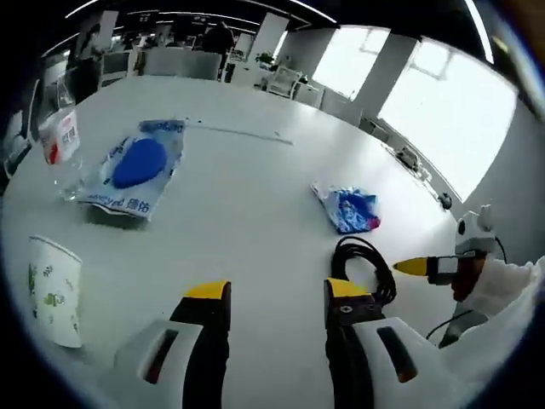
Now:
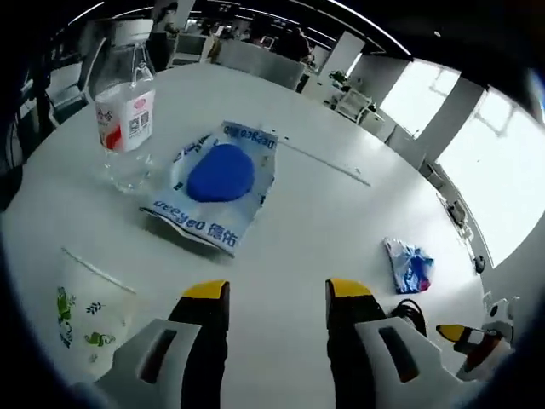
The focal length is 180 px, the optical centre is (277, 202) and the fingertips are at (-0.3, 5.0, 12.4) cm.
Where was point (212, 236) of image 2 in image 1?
[129, 208]
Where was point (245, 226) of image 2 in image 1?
[157, 196]
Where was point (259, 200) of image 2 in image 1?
[169, 174]
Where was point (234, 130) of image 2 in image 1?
[148, 127]
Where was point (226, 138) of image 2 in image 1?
[142, 135]
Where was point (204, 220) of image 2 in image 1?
[124, 198]
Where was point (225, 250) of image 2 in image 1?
[139, 216]
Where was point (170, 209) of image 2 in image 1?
[99, 197]
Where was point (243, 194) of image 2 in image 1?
[157, 174]
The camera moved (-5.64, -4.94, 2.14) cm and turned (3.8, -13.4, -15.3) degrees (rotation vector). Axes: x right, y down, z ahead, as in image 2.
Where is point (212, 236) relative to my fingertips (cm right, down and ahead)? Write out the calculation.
In image 1: (129, 208)
Lens distortion: too large to triangulate
Depth by eye ~ 15.1 cm
Right of the camera ~ -5.9 cm
Down from the camera ~ 3.1 cm
From the fingertips = (right, down, depth) - fingertips = (-5.9, 3.1, 15.1) - (-0.3, 5.0, 12.4) = (-5.6, -1.9, 2.7) cm
Between the fingers? no
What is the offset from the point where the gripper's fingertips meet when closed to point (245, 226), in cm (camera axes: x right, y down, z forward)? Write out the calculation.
In image 1: (157, 196)
Lens distortion: too large to triangulate
Depth by eye ~ 18.1 cm
Right of the camera = (x - centre x) * depth / focal length = (245 - 277) * 18.1 / 180 = -3.2 cm
Down from the camera = (y - centre y) * depth / focal length = (226 - 202) * 18.1 / 180 = 2.4 cm
From the fingertips = (right, down, depth) - fingertips = (-3.2, 2.4, 18.1) - (-0.3, 5.0, 12.4) = (-2.9, -2.6, 5.7) cm
Between the fingers? no
